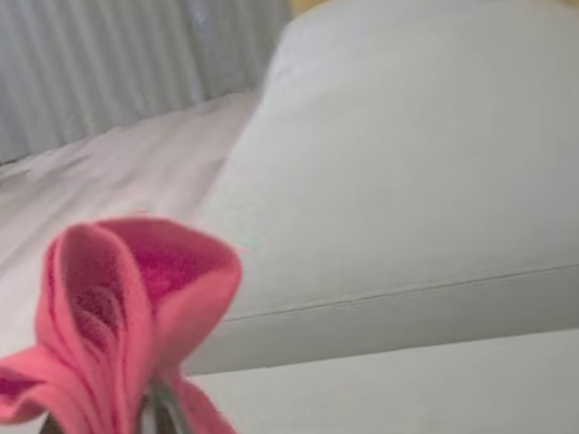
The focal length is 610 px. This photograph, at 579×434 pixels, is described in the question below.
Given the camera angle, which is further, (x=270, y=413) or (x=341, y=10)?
(x=341, y=10)

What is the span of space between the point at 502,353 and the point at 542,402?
0.155 ft

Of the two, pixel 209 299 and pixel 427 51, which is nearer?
pixel 209 299

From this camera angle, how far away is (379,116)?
2.629ft

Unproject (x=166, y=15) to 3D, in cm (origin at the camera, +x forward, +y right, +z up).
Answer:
(349.4, -66.1, 106.6)

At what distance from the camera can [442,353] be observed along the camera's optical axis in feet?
1.103

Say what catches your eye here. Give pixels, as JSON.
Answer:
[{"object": "cloth", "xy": [120, 290]}]

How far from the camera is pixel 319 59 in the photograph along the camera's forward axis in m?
1.339

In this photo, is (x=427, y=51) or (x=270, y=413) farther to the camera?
(x=427, y=51)

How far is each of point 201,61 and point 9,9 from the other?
3.758ft

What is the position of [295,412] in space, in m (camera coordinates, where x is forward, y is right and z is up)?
(0.304, 0.005, -0.095)

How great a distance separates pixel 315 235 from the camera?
555 millimetres

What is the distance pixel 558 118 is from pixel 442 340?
268mm

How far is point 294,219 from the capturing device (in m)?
0.594

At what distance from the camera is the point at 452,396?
29.5 centimetres

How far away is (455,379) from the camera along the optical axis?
30.8cm

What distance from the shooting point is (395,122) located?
29.74 inches

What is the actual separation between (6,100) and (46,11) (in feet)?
1.883
